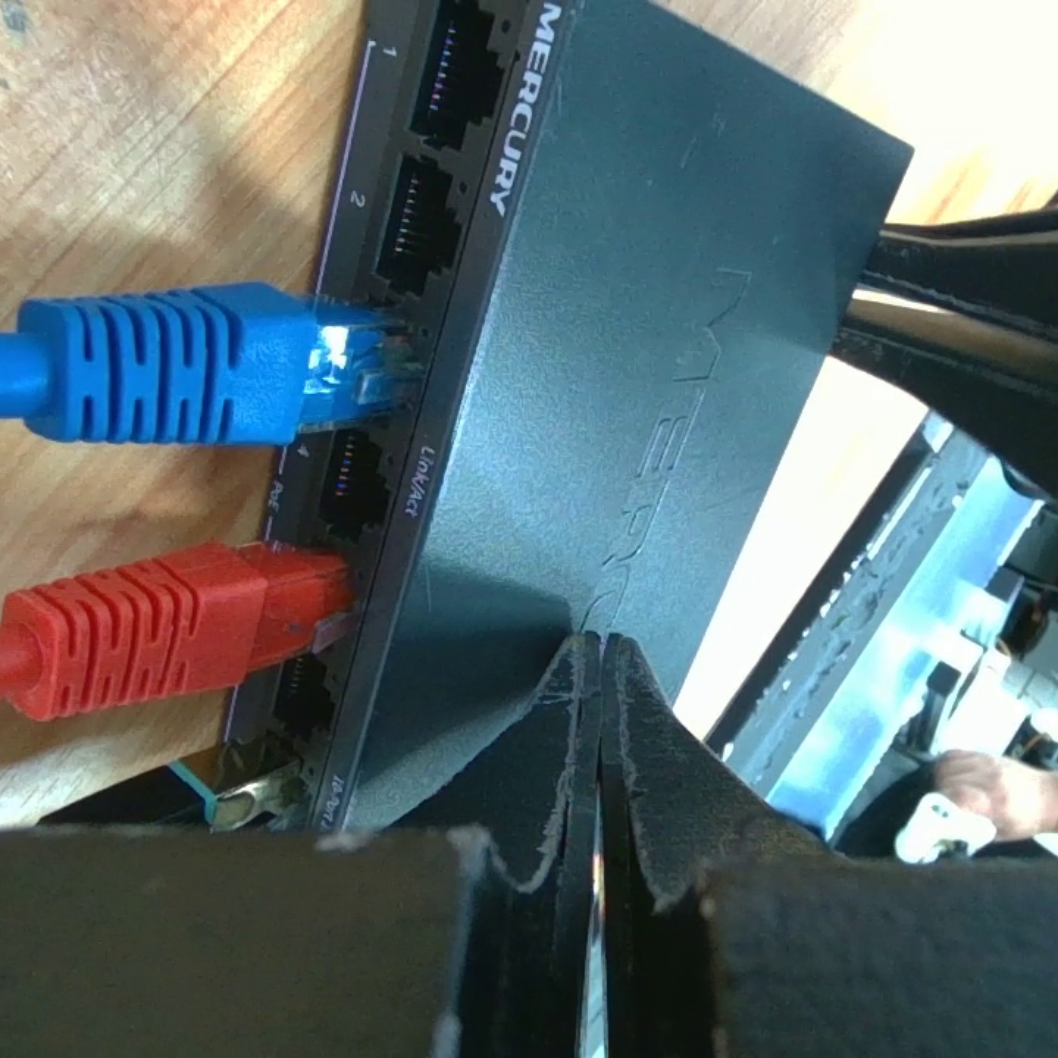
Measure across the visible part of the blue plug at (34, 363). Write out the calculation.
Actual size ≈ 1.0 cm
Edges: (34, 300), (34, 432)
Size in pixels = 432 - 300 = 132 px
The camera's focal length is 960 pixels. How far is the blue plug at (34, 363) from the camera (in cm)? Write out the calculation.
Depth = focal length * actual size / size in pixels = 960 * 1.0 / 132 = 7.3 cm
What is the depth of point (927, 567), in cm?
53.7
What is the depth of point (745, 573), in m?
0.29
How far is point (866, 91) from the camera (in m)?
0.19
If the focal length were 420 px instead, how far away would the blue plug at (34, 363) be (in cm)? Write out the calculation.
Depth = focal length * actual size / size in pixels = 420 * 1.0 / 132 = 3.2 cm
